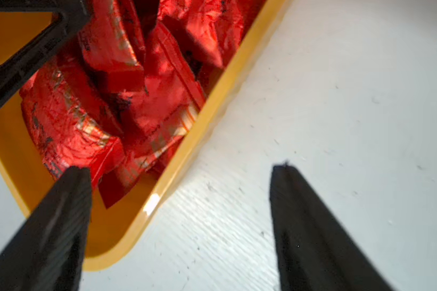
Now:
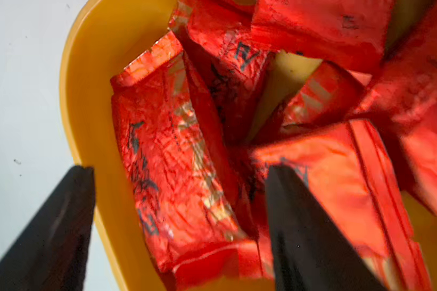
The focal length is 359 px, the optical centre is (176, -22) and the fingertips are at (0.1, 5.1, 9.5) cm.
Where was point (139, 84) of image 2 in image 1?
[34, 82]
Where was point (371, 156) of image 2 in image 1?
[169, 46]
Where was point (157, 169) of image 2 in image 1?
[49, 126]
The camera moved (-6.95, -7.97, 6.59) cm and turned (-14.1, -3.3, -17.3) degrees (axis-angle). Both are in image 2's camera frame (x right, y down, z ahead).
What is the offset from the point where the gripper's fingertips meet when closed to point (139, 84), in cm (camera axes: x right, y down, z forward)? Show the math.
Match in image 1: (34, 82)
Lens distortion: small
With the camera's turn undone = (34, 82) rotated by (14.1, 3.3, 17.3) degrees = (50, -50)
Disparity in y = -50 - 84 = -134 px
Pixels from centre = -50 - (-22) = -28 px
Depth = (focal length * move down - pixels from centre * move ahead) / disparity = (359 * (-7.97) - (-28) * 6.59) / (-134) = (-2861.23 - (-184.52)) / (-134) = -2676.71 / (-134) = 20.0 cm
Right of the camera: about -2.0 cm
Down from the camera: about 5.5 cm
From the fingertips = (right, down, depth) - fingertips = (-2.0, 5.5, 20.0) - (0.1, 5.1, 9.5) = (-2.1, 0.4, 10.5) cm
Would closing now pinch that exact spot? no
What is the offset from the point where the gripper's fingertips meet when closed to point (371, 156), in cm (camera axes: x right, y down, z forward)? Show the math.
Match in image 1: (169, 46)
Lens distortion: small
With the camera's turn undone = (169, 46) rotated by (14.1, 3.3, 17.3) degrees = (183, -44)
Disparity in y = -44 - 156 = -200 px
Pixels from centre = -44 - (-22) = -22 px
Depth = (focal length * move down - pixels from centre * move ahead) / disparity = (359 * (-7.97) - (-22) * 6.59) / (-200) = (-2861.23 - (-144.98)) / (-200) = -2716.25 / (-200) = 13.6 cm
Right of the camera: about 7.4 cm
Down from the camera: about 6.3 cm
From the fingertips = (right, down, depth) - fingertips = (7.4, 6.3, 13.6) - (0.1, 5.1, 9.5) = (7.3, 1.2, 4.1) cm
Would closing now pinch that exact spot? no
